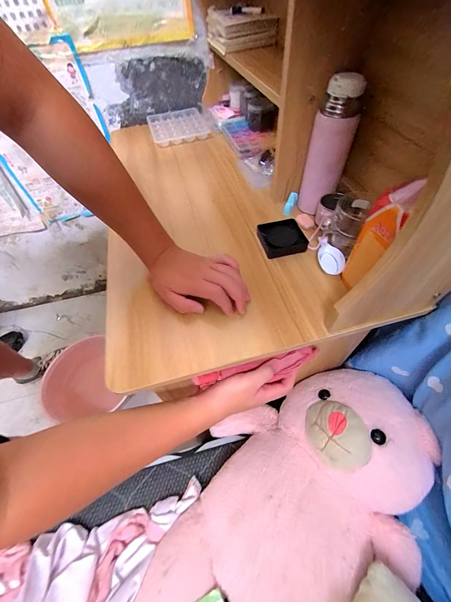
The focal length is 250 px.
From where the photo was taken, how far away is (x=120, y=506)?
1.733ft

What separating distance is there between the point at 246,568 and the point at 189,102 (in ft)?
3.781

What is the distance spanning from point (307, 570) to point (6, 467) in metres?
0.429

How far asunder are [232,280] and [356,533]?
0.445 metres

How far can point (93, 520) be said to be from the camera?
1.682 ft

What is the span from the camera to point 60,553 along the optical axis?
1.535 feet

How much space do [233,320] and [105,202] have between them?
0.843 feet

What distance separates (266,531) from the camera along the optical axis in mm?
408

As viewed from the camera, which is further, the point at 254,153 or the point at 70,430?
the point at 254,153

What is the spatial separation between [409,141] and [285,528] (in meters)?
0.622

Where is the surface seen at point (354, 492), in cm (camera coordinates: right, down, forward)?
(21.5, 31.9, 41.9)

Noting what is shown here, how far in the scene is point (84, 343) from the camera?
3.691ft

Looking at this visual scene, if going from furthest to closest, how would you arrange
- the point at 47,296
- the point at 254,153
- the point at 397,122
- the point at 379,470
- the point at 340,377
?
1. the point at 47,296
2. the point at 254,153
3. the point at 340,377
4. the point at 379,470
5. the point at 397,122

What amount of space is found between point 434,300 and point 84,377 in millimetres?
1215

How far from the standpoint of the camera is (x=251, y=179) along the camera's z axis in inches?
24.33

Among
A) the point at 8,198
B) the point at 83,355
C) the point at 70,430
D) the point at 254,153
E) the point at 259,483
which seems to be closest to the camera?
the point at 70,430

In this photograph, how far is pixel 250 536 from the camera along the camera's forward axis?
16.34 inches

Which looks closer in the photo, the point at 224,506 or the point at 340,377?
the point at 224,506

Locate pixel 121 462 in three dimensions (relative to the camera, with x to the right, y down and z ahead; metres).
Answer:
(-0.126, 0.196, 0.307)

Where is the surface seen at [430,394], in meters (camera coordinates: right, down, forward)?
(0.349, 0.158, 0.428)

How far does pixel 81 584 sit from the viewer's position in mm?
438

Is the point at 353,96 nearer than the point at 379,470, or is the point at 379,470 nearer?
the point at 353,96

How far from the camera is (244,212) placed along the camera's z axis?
550 mm
